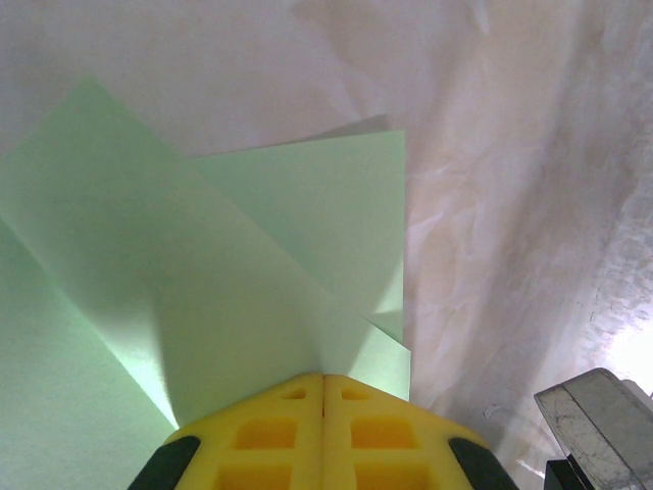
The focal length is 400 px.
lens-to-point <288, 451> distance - 61 millimeters
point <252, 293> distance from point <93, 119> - 39 millimeters
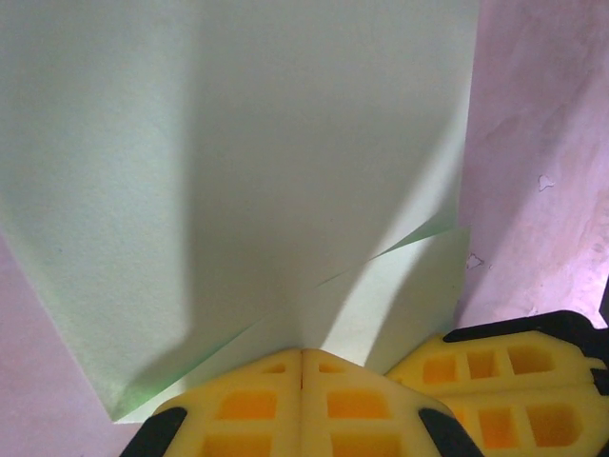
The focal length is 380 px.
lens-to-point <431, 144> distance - 101 millimeters
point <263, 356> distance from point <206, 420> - 27 millimeters
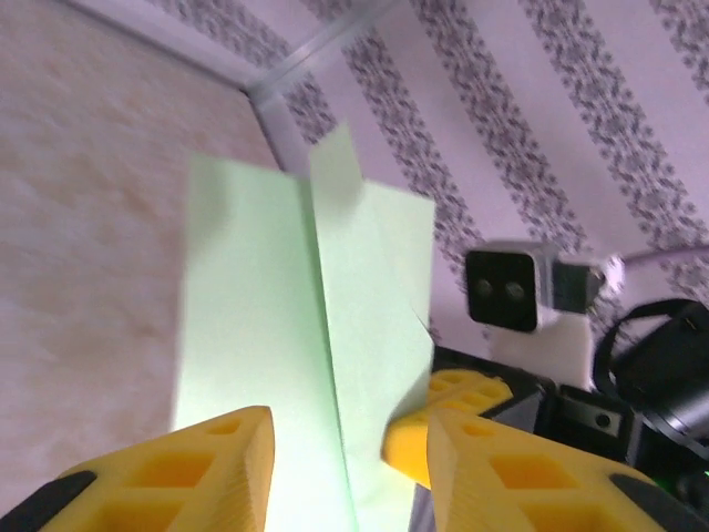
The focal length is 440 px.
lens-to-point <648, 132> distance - 590 millimeters
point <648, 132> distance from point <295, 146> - 553 millimeters
